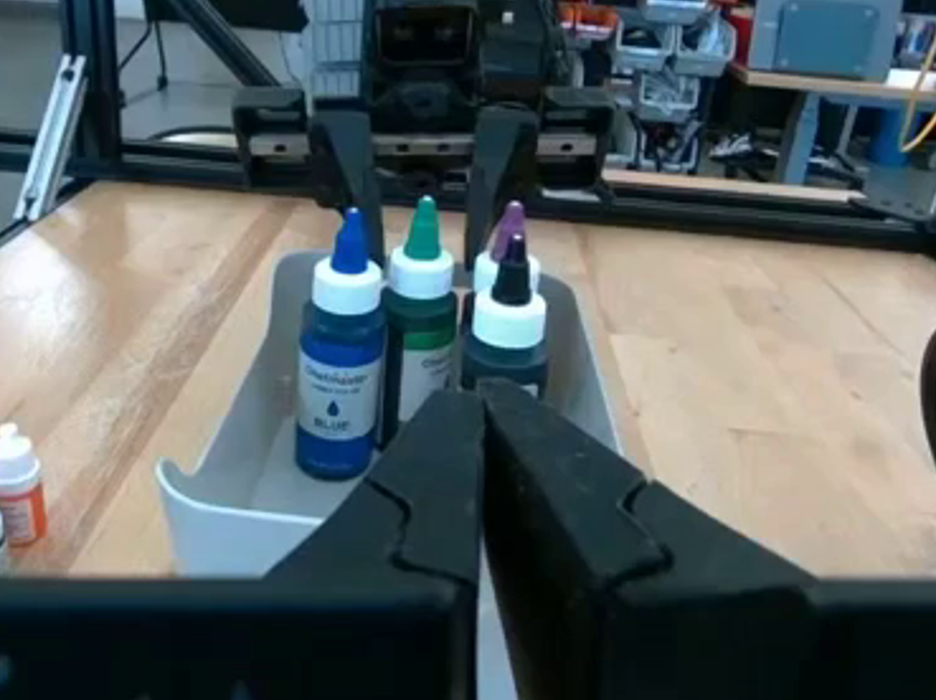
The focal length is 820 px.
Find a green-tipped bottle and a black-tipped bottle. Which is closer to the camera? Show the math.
Green-tipped bottle: at (419, 298), depth ≈ 34.8 cm
Black-tipped bottle: at (503, 353), depth ≈ 31.0 cm
Comparison: 31.0 < 34.8
Answer: black-tipped bottle
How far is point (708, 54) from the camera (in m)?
2.086
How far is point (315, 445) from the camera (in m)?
0.349
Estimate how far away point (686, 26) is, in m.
2.106
